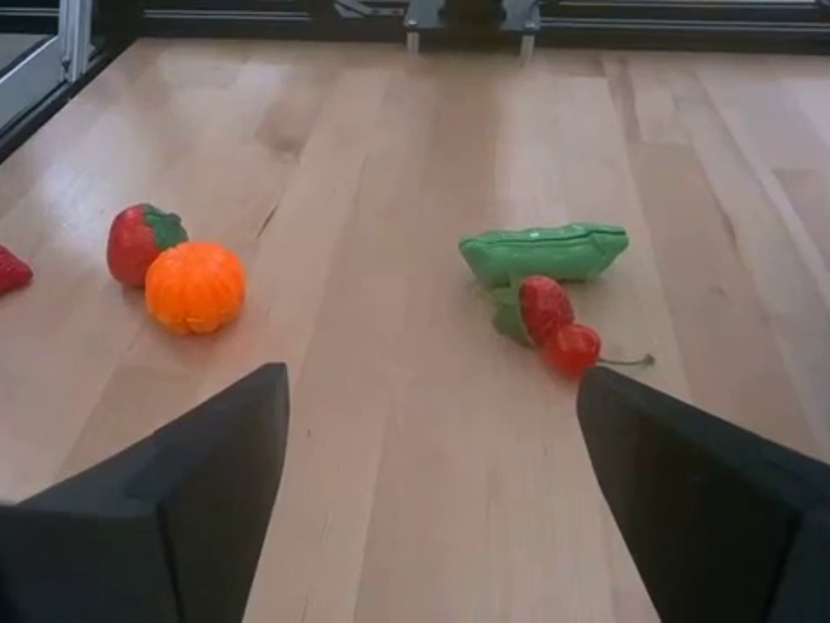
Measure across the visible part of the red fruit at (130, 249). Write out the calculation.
Real span ≈ 4.6 cm
Edges: (110, 271), (165, 214)
Span in the image = √((165 − 110)² + (271 − 214)²) = 79 px
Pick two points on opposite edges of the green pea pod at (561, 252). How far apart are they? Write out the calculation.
Real span ≈ 9.0 cm
Edges: (467, 261), (625, 247)
Span in the image = √((625 − 467)² + (261 − 247)²) = 159 px
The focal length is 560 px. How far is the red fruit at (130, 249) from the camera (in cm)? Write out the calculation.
Depth = focal length × real span / span in the image = 560 × 4.6 / 79 = 32.6 cm
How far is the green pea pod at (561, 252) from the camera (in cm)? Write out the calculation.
Depth = focal length × real span / span in the image = 560 × 9.0 / 159 = 31.7 cm
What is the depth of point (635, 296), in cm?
31.5
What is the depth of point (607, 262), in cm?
31.1
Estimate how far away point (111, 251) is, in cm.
32.0
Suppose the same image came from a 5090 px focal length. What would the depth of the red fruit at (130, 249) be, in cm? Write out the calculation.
Depth = focal length × real span / span in the image = 5090 × 4.6 / 79 = 296.4 cm
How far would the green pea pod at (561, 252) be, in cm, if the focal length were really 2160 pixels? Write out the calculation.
Depth = focal length × real span / span in the image = 2160 × 9.0 / 159 = 122.3 cm
